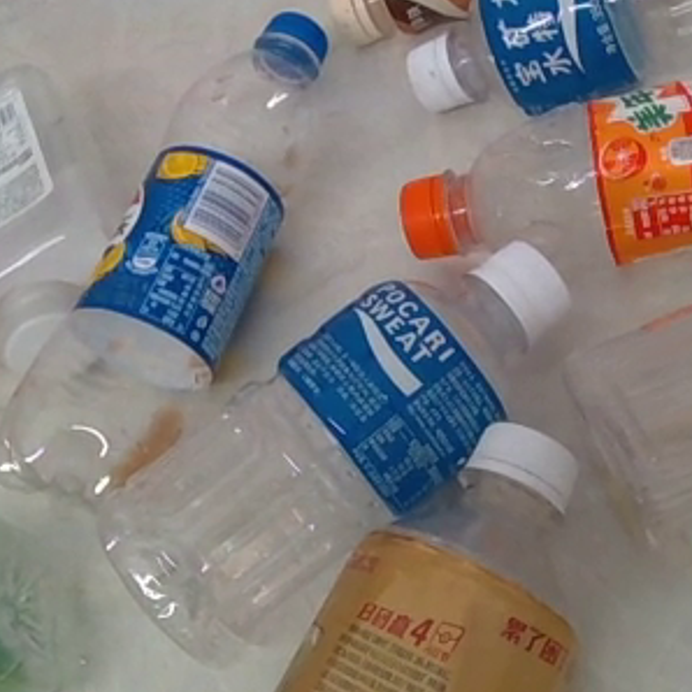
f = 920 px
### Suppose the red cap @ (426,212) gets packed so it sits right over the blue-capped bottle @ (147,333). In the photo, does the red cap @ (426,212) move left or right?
left

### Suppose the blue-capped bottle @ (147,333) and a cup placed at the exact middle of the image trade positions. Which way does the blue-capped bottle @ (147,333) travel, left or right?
right

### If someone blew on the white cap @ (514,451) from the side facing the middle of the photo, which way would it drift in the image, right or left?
right

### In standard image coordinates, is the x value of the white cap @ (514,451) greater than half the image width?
yes

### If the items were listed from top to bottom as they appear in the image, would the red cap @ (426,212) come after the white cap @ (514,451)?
no

